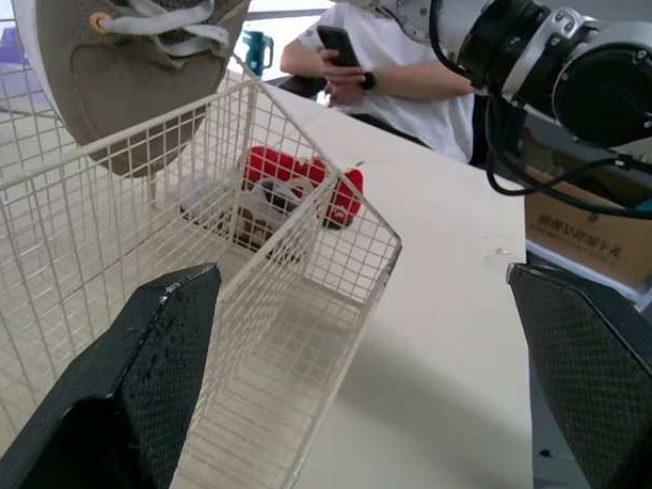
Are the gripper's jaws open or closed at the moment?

The gripper is open, with its two dark jaws spread wide apart.

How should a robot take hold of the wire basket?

Grip it by the top rim wire with gentle, even force so the thin mesh doesn't bend.

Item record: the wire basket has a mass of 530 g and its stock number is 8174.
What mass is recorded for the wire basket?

The recorded mass of the wire basket is 530 g.

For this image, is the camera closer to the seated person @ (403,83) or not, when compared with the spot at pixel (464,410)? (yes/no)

No.

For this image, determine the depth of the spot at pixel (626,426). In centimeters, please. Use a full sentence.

The camera sees the spot at pixel (626,426) at a depth of 6.2 centimetres.

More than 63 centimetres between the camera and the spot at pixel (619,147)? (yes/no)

No.

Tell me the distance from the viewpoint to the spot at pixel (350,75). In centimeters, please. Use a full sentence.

The distance between the camera and the spot at pixel (350,75) comes out to 95.9 centimetres.

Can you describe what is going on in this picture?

A white wire basket stands on a pale tabletop, with a laced shoe at the upper left and a red item and a grey item visible through the mesh. A person in a white top is holding a phone in the background. Part of a robot arm and a cardboard box can be seen on the right.

